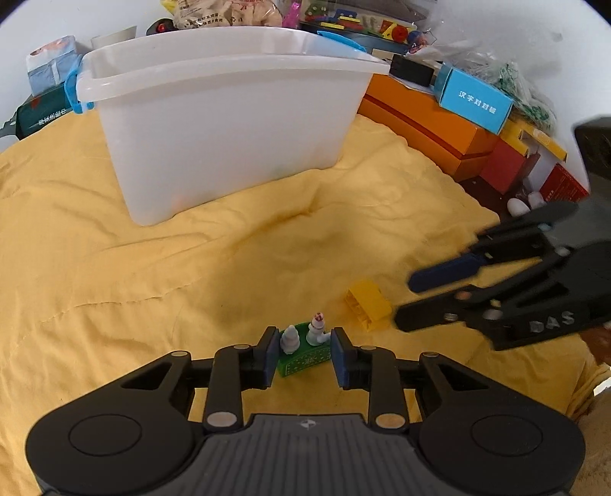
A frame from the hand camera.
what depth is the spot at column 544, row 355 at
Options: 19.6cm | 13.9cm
19.6cm
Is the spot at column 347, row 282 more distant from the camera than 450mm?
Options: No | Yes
No
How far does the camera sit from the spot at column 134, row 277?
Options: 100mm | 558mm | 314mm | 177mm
177mm
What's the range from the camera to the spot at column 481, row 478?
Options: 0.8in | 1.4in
1.4in
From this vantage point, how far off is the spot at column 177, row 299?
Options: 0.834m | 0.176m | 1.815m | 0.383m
0.176m
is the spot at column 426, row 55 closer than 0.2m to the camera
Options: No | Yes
No
